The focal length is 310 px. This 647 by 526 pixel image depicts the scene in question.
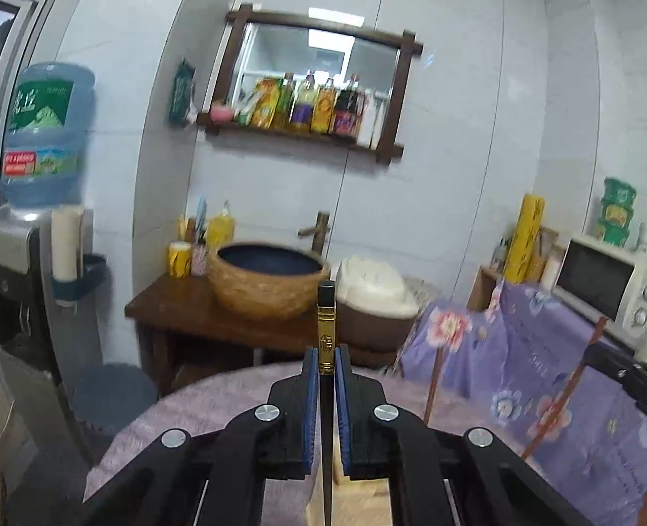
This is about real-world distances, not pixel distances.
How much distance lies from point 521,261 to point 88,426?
157.1cm

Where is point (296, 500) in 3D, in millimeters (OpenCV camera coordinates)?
(-40, 335, 333)

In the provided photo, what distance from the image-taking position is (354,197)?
1149 mm

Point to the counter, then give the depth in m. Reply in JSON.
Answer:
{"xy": [226, 400], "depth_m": 0.507}

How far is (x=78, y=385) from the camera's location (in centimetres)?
66.4

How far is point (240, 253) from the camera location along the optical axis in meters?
1.02

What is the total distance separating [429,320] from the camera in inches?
33.11

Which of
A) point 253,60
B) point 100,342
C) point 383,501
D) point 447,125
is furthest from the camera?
point 447,125

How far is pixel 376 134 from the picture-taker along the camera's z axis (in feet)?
3.35

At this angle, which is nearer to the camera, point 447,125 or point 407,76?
point 407,76

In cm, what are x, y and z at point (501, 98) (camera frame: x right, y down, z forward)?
(78.6, -74.6, 103.5)

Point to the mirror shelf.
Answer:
(310, 78)

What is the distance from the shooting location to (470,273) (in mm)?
1263

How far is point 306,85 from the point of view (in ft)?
3.13

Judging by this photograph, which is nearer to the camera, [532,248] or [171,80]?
[171,80]

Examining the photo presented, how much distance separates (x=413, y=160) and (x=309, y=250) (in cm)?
54.8

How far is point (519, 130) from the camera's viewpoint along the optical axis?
107.9 cm

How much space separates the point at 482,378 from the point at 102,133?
4.461ft

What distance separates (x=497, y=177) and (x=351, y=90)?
2.410 ft
